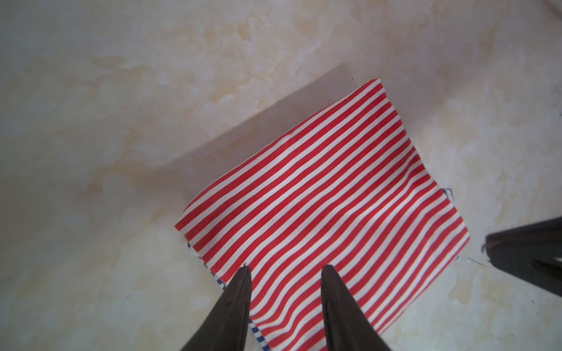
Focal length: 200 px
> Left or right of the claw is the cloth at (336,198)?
right
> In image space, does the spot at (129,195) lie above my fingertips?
yep
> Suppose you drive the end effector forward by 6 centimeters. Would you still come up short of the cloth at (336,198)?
yep
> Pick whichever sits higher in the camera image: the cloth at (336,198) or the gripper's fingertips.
the cloth at (336,198)
